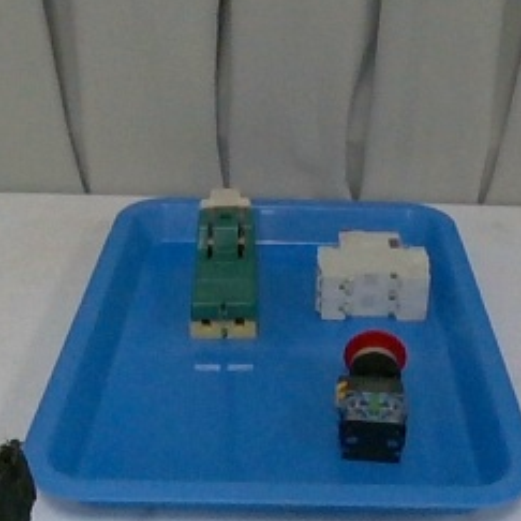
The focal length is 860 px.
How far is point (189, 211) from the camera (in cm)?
68.1
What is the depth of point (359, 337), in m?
0.520
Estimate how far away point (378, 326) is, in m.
0.591
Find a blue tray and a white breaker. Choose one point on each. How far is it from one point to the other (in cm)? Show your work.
Blue tray: at (153, 417), depth ≈ 50.6 cm
White breaker: at (374, 273), depth ≈ 58.0 cm
Gap across the image ≈ 16.2 cm
Depth gap = 58.0 - 50.6 = 7.4 cm
Straight-line distance = sqrt(gap across the image^2 + depth gap^2) = sqrt(16.2^2 + 7.4^2) = 17.8 cm
